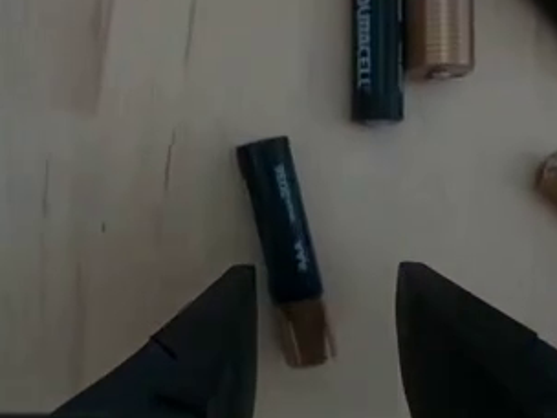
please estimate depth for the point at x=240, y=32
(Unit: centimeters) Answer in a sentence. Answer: The estimated depth of the point at x=240, y=32 from the camera is 11.4 cm.
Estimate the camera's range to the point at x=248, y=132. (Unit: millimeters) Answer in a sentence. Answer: Seen from the camera, the point at x=248, y=132 lies at a depth of 114 mm.
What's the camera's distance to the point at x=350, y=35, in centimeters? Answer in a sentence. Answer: From the lens, the point at x=350, y=35 is about 11.9 cm away.
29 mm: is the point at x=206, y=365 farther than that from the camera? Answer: yes
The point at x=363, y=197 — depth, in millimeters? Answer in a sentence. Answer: The estimated depth of the point at x=363, y=197 from the camera is 119 mm.
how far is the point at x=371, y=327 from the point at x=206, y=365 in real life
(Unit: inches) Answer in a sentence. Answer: From the point at x=206, y=365 to the point at x=371, y=327 it is 2.3 in.
